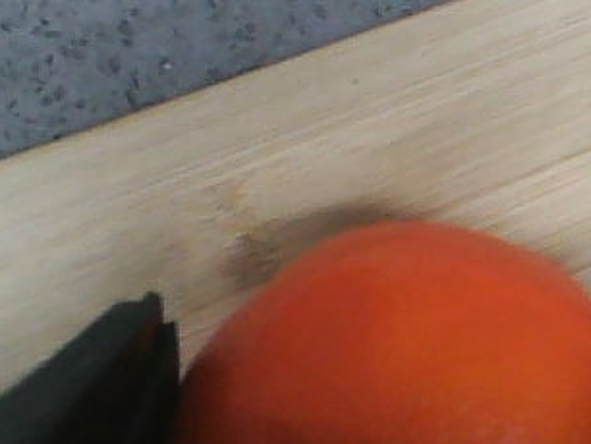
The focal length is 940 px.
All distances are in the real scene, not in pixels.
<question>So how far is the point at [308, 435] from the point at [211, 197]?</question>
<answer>70 millimetres.</answer>
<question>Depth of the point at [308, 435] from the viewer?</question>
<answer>100 millimetres.</answer>
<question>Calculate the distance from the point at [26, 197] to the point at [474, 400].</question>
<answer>92 millimetres.</answer>
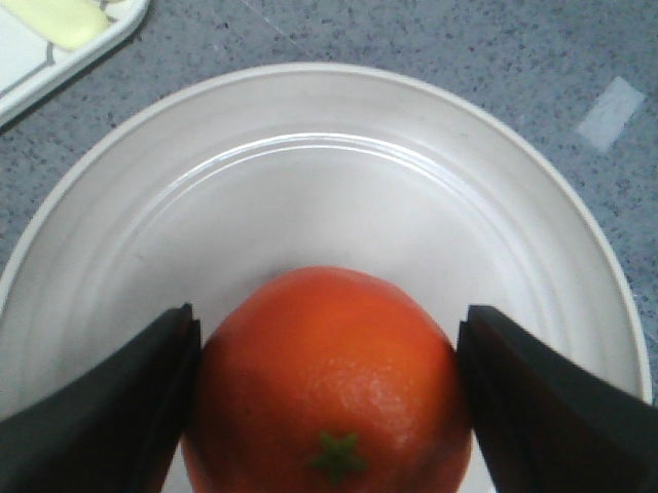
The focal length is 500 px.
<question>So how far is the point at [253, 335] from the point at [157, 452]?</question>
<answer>27 millimetres.</answer>
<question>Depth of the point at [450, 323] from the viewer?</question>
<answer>186 millimetres.</answer>
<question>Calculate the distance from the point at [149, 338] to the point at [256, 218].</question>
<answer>95 millimetres.</answer>
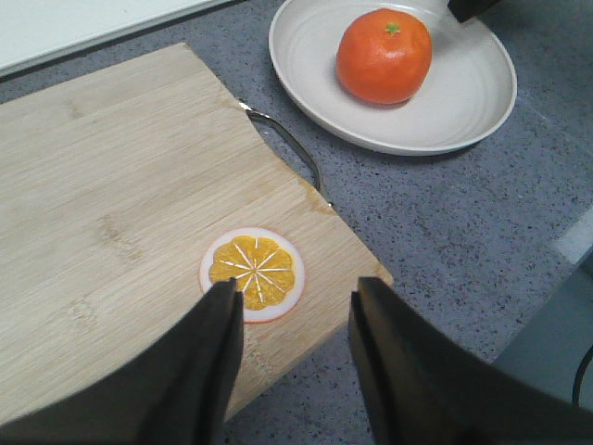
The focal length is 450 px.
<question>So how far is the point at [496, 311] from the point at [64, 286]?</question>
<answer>249 millimetres.</answer>
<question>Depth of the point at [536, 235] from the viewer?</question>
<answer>317 millimetres.</answer>
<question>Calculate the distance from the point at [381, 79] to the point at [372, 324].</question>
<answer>258 millimetres.</answer>
